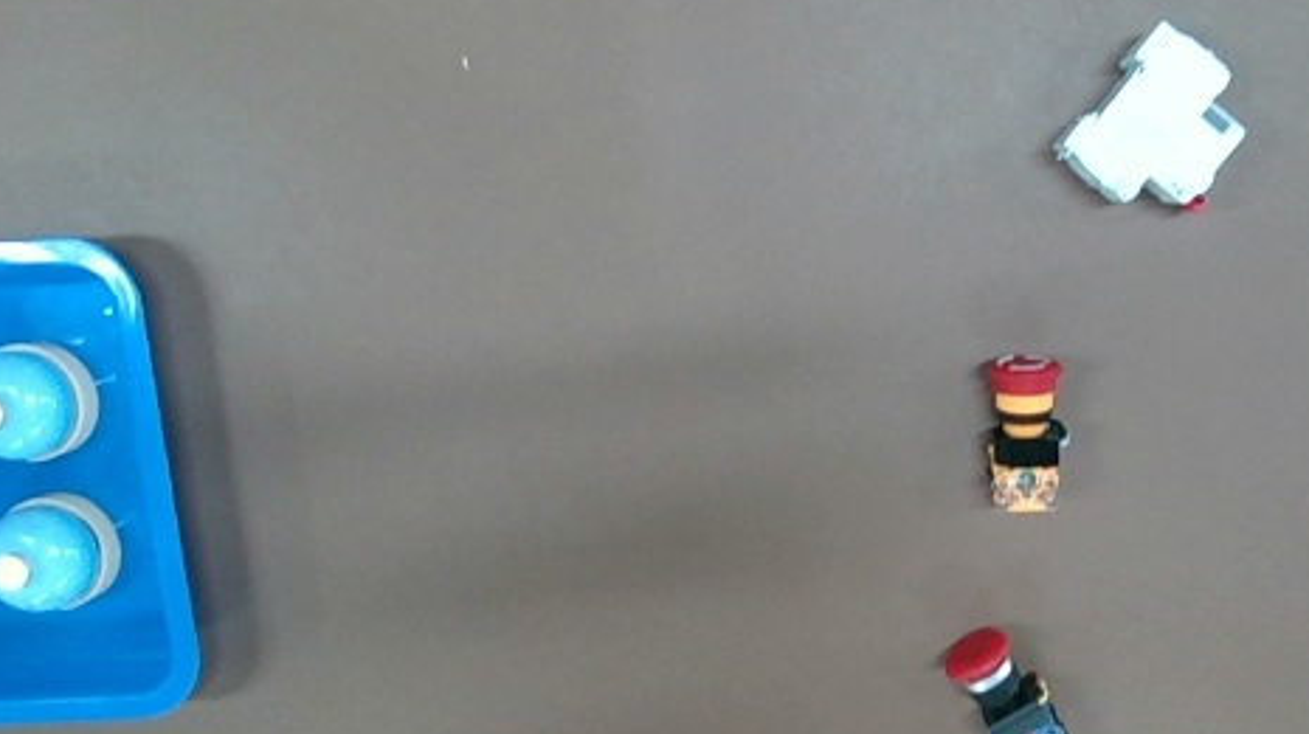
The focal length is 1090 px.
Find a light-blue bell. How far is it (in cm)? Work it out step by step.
Pixel: (26, 400)
Edge pixels: (26, 344), (26, 459)
Size in the image = 459 - 344 = 115 px
Physical size ~ 6.1 cm
Distance from the camera = focal length * physical size / size in the image = 1090 * 6.1 / 115 = 57.8 cm
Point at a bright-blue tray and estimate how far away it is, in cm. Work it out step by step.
Pixel: (119, 653)
Edge pixels: (35, 243), (56, 718)
Size in the image = sqrt((56 - 35)**2 + (718 - 243)**2) = 475 px
Physical size ~ 26.5 cm
Distance from the camera = focal length * physical size / size in the image = 1090 * 26.5 / 475 = 60.8 cm
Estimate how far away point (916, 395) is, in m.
0.58
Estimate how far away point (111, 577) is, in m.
0.61
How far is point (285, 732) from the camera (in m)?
0.63
